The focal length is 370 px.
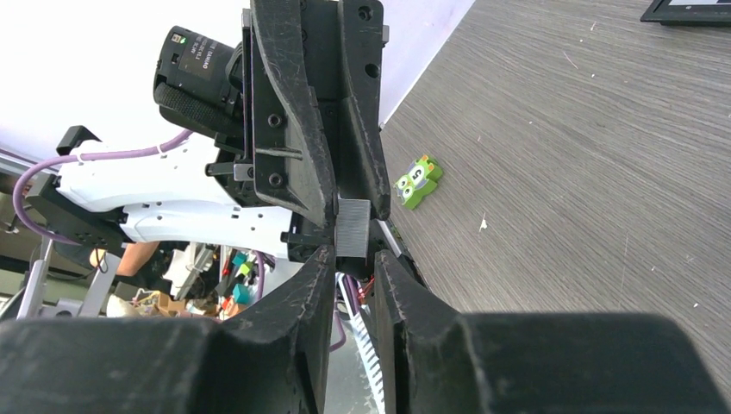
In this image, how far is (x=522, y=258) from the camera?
36.7 centimetres

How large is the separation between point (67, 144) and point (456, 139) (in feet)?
1.494

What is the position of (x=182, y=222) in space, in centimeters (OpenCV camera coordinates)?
(-21.0, 1.3, 43.7)

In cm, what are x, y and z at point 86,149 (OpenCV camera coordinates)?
(-28.2, -6.4, 37.8)

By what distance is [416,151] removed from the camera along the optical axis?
0.574 meters

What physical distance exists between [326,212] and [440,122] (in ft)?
1.510

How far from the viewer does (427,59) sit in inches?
25.47

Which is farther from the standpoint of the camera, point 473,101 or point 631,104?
point 473,101

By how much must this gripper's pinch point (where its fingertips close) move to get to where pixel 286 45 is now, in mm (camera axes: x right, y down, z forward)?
(-31, -94, 19)

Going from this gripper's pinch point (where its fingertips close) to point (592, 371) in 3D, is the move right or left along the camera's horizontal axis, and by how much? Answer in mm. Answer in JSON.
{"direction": "right", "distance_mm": 22}

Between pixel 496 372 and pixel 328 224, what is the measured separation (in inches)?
4.19

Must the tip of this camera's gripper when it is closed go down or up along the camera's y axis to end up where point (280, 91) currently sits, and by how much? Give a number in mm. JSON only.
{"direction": "up", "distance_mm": 69}

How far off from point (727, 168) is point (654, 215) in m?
0.053

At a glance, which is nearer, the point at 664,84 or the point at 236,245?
the point at 664,84

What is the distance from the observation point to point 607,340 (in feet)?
0.107

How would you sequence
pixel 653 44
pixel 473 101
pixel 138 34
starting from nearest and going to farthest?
pixel 653 44 → pixel 473 101 → pixel 138 34

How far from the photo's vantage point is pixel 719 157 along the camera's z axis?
27.2 cm

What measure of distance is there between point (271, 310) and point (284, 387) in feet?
0.093

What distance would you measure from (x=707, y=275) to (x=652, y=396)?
311mm

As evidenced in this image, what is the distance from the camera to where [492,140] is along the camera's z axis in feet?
1.496

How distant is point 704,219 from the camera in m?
0.266

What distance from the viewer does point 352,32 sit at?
181 mm

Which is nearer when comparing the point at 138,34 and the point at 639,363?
the point at 639,363

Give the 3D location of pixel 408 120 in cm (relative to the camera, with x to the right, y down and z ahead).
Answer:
(7.9, -15.3, 62.4)

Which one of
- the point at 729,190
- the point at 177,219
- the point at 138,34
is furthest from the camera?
the point at 138,34

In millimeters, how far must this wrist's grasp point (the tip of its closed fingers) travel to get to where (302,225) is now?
306

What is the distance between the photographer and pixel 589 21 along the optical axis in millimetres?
407
